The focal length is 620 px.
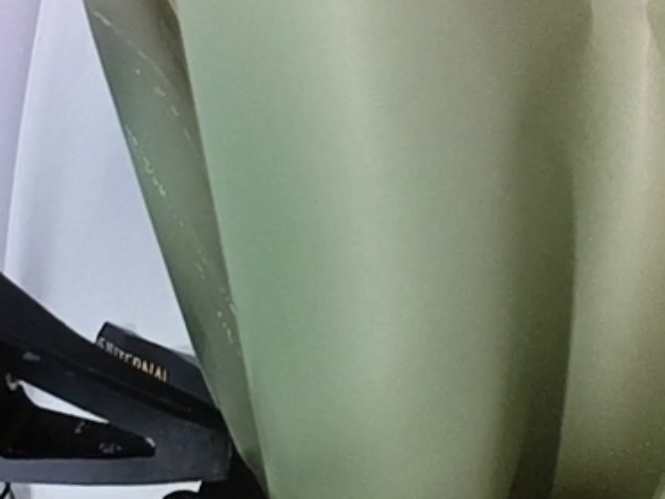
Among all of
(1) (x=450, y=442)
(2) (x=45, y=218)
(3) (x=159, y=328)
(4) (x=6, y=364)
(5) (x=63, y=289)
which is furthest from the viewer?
(2) (x=45, y=218)

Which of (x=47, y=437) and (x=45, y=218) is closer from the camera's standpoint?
(x=47, y=437)

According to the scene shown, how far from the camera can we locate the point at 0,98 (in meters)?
0.542

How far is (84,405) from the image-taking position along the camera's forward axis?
0.358 feet

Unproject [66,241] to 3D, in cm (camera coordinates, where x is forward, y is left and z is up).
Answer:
(38.3, 17.7, 0.6)

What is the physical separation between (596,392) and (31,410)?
12.2 centimetres

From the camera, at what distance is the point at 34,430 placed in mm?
128

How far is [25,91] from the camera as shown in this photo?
0.548 meters

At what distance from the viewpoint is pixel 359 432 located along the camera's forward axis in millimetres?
79

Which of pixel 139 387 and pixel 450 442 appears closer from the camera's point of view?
pixel 450 442

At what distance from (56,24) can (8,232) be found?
0.740 ft

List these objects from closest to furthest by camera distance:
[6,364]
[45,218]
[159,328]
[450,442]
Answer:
[450,442], [6,364], [159,328], [45,218]

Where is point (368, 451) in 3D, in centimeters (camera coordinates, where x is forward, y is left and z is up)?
(7.8, -0.5, -2.7)

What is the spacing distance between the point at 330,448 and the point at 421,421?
13 millimetres

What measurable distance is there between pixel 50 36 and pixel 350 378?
51.5 centimetres

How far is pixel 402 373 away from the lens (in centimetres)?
7.7

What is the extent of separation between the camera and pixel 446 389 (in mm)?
77

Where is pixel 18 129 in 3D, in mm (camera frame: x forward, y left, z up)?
(558, 315, 125)

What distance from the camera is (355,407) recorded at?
7.9 cm

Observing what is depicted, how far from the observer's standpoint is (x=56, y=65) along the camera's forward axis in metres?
0.453

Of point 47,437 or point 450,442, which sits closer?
point 450,442

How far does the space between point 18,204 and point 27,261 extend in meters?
0.081

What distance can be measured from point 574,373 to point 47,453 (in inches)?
4.36
